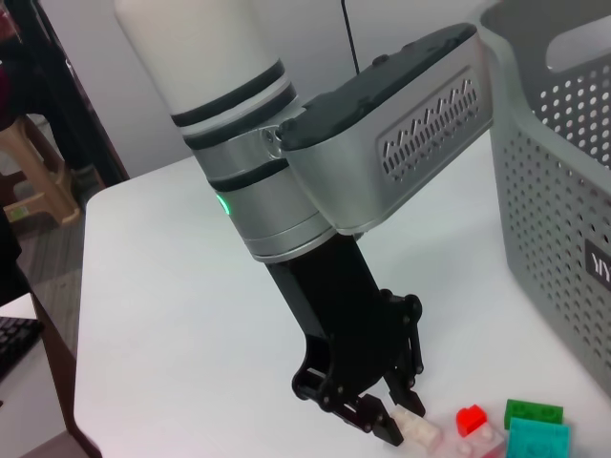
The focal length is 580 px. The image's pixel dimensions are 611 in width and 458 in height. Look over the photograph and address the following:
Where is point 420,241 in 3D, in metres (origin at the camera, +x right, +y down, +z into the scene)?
(0.096, 0.008, 0.511)

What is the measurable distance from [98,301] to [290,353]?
9.37 inches

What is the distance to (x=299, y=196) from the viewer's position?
25.5 centimetres

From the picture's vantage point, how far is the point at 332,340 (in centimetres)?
28.8

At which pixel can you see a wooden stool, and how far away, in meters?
[44, 177], 2.614 meters

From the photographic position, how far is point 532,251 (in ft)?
1.241

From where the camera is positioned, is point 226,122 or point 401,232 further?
point 401,232

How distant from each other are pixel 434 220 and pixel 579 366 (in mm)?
195

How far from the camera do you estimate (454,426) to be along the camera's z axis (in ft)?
1.173

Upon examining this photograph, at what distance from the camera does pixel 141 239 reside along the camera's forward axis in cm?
65.3

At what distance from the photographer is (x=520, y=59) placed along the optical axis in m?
0.397

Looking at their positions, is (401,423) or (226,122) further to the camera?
(401,423)

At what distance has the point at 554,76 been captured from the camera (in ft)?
1.354

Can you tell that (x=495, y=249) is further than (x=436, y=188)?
No

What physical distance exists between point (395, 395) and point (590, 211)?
5.93 inches

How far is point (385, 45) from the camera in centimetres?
87.2

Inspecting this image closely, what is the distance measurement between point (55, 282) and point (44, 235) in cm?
46.8

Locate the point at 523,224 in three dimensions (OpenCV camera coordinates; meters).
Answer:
(0.137, -0.005, 0.376)
